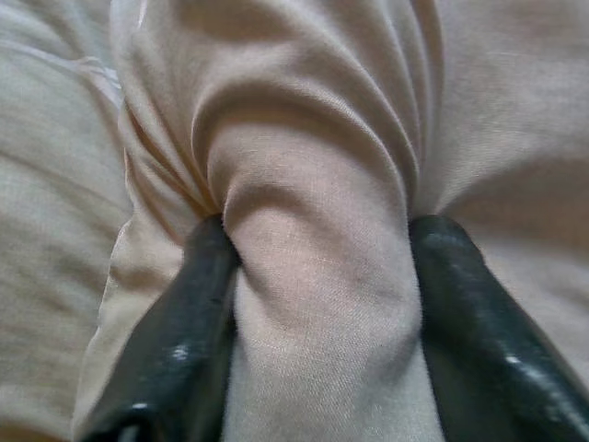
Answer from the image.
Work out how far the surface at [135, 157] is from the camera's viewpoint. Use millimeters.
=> Approx. 110 millimeters
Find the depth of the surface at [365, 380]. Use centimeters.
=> Approx. 6.0 centimeters
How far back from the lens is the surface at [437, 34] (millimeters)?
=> Approx. 79 millimeters
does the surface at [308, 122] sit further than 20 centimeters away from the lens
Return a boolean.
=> False
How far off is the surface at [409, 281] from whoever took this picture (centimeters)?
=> Approx. 6.9 centimeters
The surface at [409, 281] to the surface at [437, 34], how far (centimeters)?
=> Approx. 5.4 centimeters
